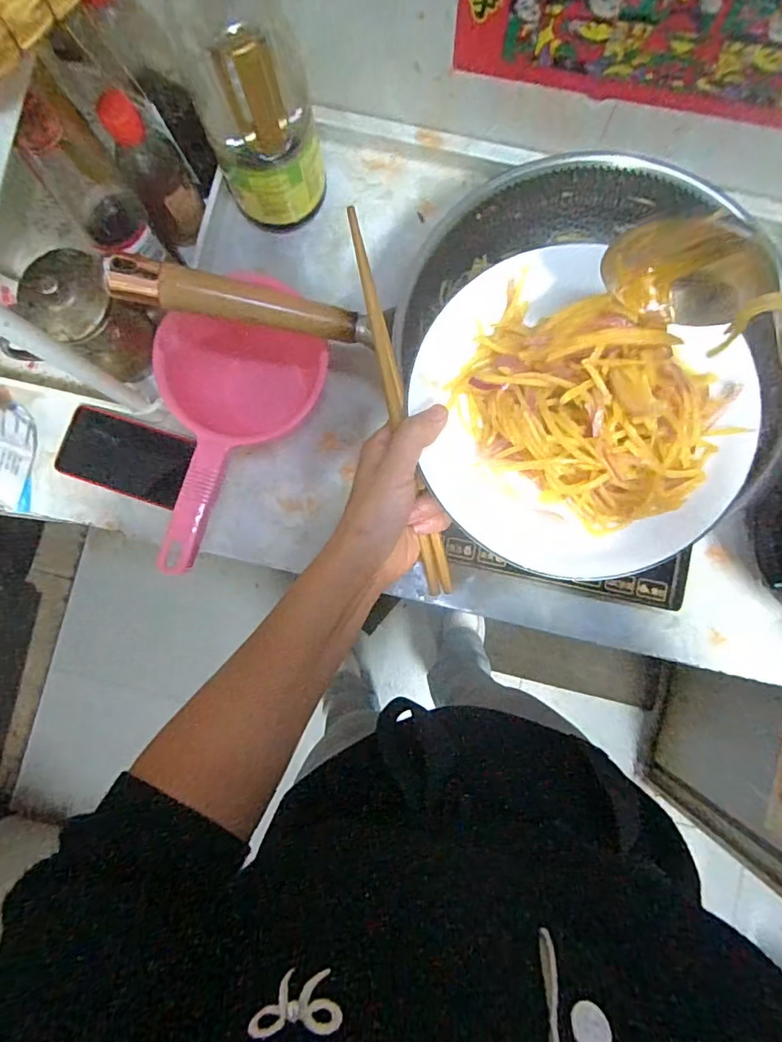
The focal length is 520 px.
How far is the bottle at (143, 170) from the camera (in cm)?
48.6
